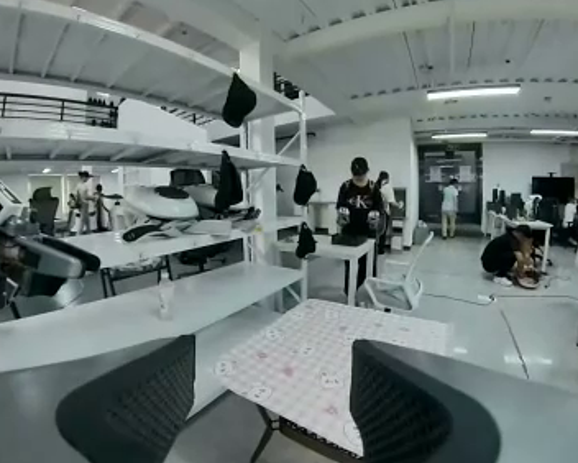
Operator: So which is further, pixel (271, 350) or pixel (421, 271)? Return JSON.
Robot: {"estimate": "pixel (421, 271)"}
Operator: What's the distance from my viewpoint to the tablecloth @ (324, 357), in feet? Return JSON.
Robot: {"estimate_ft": 2.6}
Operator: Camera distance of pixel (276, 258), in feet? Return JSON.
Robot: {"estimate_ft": 7.2}
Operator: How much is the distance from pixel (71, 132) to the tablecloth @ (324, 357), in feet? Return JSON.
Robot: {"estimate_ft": 3.6}
